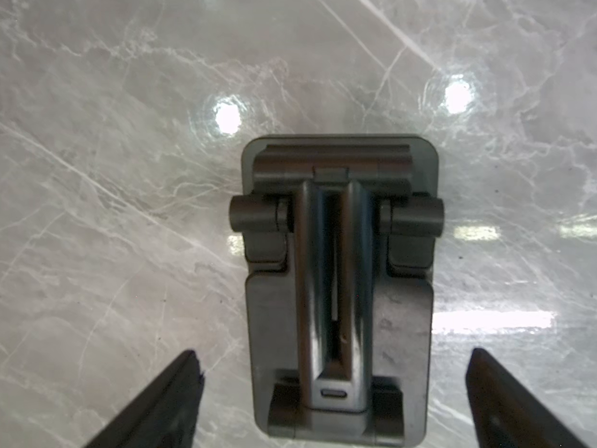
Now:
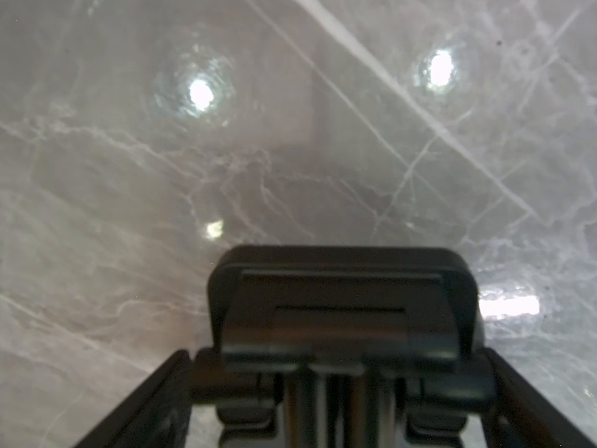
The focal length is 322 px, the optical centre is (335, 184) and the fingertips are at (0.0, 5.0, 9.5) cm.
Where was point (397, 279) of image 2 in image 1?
[377, 146]
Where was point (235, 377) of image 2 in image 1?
[260, 210]
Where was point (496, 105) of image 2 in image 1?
[446, 22]
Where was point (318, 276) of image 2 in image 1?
[320, 144]
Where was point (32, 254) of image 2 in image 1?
[117, 146]
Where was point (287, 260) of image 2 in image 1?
[298, 137]
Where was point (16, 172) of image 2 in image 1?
[112, 83]
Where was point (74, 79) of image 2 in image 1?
[158, 14]
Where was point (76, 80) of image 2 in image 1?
[160, 15]
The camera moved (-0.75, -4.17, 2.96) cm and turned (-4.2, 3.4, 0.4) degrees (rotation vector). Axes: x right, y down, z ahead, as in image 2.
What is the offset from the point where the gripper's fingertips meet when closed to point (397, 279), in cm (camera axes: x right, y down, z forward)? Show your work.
In image 1: (377, 146)
Lens distortion: small
With the camera's turn undone = (377, 146) rotated by (4.2, -3.4, -0.4) degrees = (358, 122)
Shift in y = 122 − 279 = -157 px
Pixels from centre = 122 − 184 = -62 px
Depth = (focal length × move down − pixels from centre × move ahead) / shift = (322 × (-4.17) − (-62) × 2.96) / (-157) = (-1342.74 − (-183.52)) / (-157) = -1159.22 / (-157) = 7.4 cm
Right of the camera ≈ 1.4 cm
Down from the camera ≈ 2.0 cm
From the fingertips = (right, down, depth) − fingertips = (1.4, 2.0, 7.4) − (0.0, 5.0, 9.5) = (1.4, -3.0, -2.1) cm
Between the fingers? no
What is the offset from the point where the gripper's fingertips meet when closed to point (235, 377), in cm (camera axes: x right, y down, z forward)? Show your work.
In image 1: (260, 210)
Lens distortion: small
With the camera's turn undone = (260, 210) rotated by (4.2, -3.4, -0.4) degrees = (240, 187)
Shift in y = 187 − 377 = -190 px
Pixels from centre = 187 − 184 = 3 px
Depth = (focal length × move down − pixels from centre × move ahead) / shift = (322 × (-4.17) − 3 × 2.96) / (-190) = (-1342.74 − 8.88) / (-190) = -1351.62 / (-190) = 7.1 cm
Right of the camera ≈ -2.2 cm
Down from the camera ≈ 4.0 cm
From the fingertips = (right, down, depth) − fingertips = (-2.2, 4.0, 7.1) − (0.0, 5.0, 9.5) = (-2.2, -1.0, -2.4) cm
Between the fingers? no
